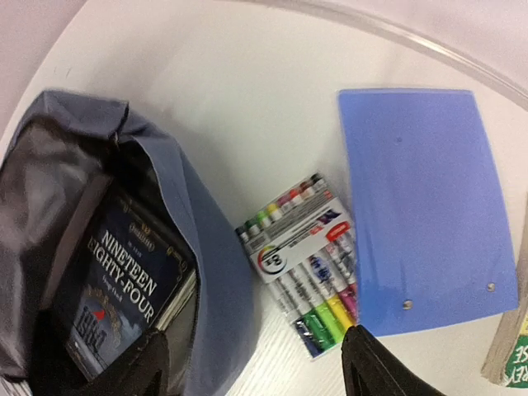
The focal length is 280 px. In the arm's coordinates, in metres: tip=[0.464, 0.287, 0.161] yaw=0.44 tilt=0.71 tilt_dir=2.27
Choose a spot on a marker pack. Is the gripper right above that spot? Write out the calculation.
Marker pack: at (301, 263)
Where the gripper would land: (298, 293)
Gap right in the picture ~ 0.004 m
Gap up in the picture ~ 0.027 m
Picture right, in the arm's axes = (cos(yaw), sin(yaw)) = (cos(0.44), sin(0.44)) = (0.905, 0.426)
Picture up, in the arm's axes = (-sin(yaw), cos(yaw)) = (-0.426, 0.905)
Move = gap right * picture right + gap up * picture up = 0.004 * (0.905, 0.426) + 0.027 * (-0.426, 0.905) = (-0.008, 0.026) m
Goal = tip + move = (0.464, 0.287) + (-0.008, 0.026) = (0.456, 0.313) m
Length of the move = sqrt((-0.008)**2 + 0.026**2) = 0.027 m
Lined up (within 0.02 m)? 0.027 >= 0.02, so no
